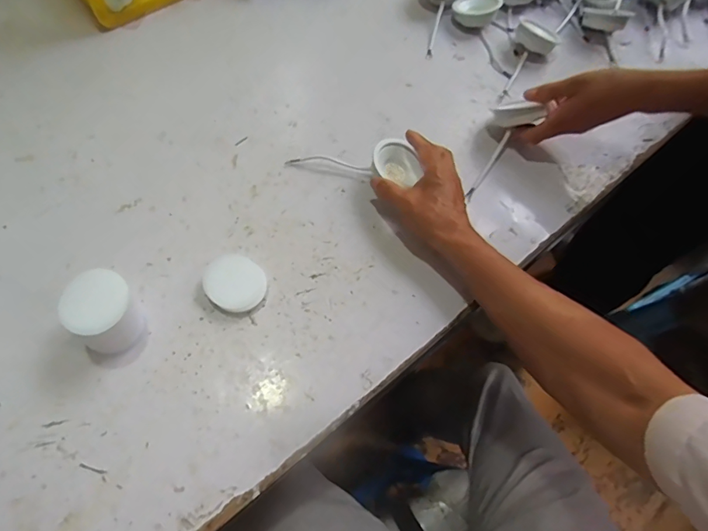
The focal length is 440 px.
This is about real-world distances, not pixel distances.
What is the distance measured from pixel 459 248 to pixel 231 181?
0.931ft

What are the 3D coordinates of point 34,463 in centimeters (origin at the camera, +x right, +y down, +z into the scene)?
(-28.7, 17.7, 36.7)

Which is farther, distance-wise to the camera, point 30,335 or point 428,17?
point 428,17

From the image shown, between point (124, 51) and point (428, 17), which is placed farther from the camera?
point (428, 17)

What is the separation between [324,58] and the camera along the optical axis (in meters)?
0.648

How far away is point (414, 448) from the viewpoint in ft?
3.651

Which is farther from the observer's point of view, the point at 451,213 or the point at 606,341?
the point at 451,213

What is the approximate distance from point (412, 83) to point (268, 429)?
509 millimetres

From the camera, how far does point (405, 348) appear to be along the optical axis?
1.507 ft

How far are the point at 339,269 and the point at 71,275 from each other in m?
0.293

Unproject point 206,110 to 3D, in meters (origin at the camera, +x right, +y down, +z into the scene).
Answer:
(-0.202, -0.211, 0.580)

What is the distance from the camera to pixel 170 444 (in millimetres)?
391

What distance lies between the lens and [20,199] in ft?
1.583

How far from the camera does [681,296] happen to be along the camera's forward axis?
1013 mm

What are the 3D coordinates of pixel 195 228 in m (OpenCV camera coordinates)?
(-0.187, -0.043, 0.496)

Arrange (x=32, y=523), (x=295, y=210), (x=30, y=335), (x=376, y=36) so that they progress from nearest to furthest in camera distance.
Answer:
(x=32, y=523), (x=30, y=335), (x=295, y=210), (x=376, y=36)

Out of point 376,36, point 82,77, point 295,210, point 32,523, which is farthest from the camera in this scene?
point 376,36

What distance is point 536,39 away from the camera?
0.660 metres

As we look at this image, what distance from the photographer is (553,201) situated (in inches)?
22.51

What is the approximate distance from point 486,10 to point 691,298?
747 mm

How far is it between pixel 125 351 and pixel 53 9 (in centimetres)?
57.9

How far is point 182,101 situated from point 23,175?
0.722 feet

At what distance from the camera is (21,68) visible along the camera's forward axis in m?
0.576
